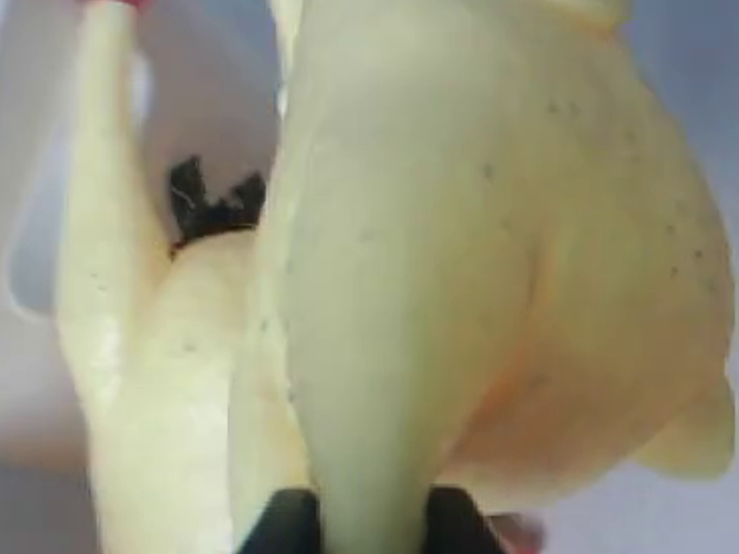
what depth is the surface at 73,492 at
Roughly 37.9 cm.
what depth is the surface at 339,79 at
Roughly 14.0 cm.
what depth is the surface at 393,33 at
Roughly 14.2 cm.
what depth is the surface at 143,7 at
Roughly 27.6 cm.
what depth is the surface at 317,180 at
Roughly 12.8 cm.
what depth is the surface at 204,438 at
Roughly 22.6 cm.
